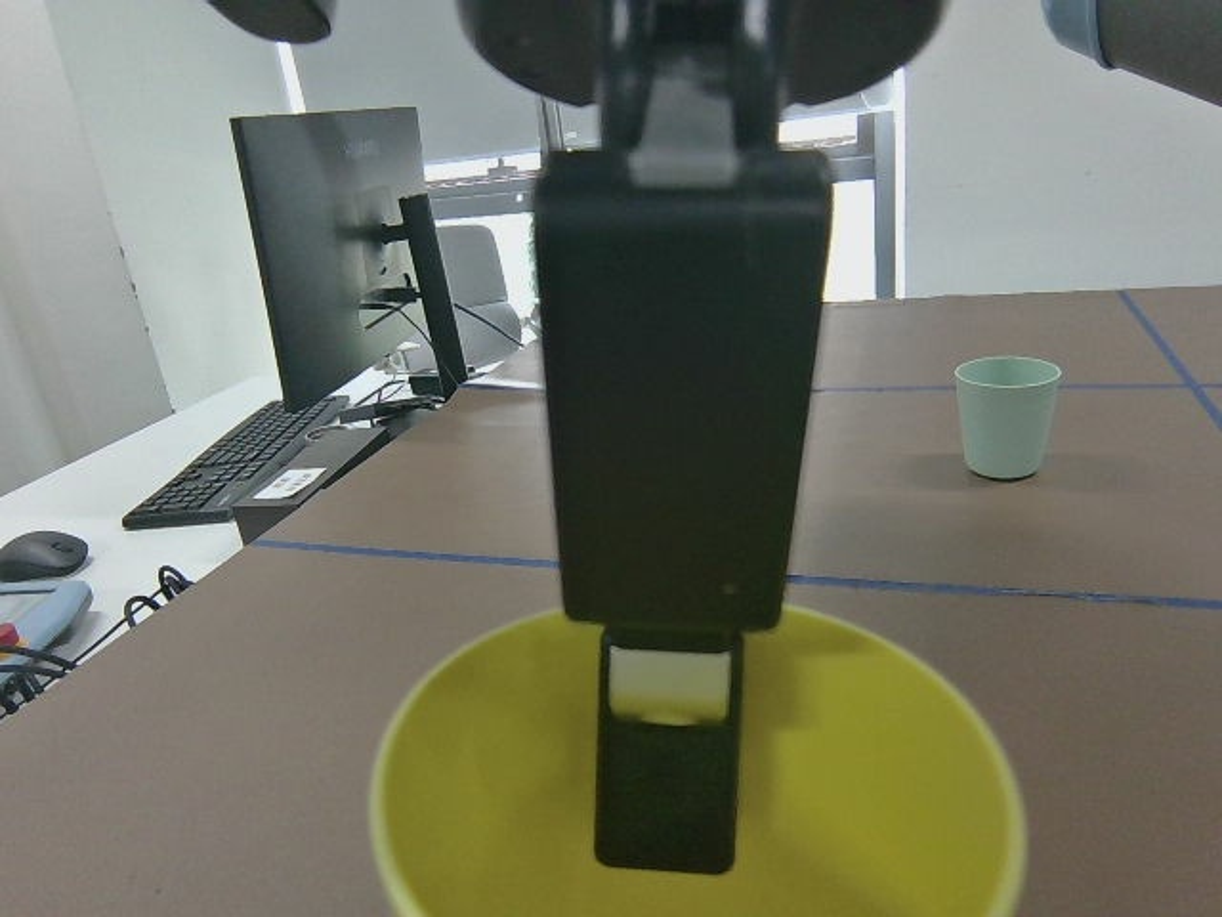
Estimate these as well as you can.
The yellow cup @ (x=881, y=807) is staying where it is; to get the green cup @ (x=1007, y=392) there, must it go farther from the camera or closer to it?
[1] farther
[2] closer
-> 2
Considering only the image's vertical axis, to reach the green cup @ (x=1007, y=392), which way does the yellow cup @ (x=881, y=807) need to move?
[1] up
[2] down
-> 1
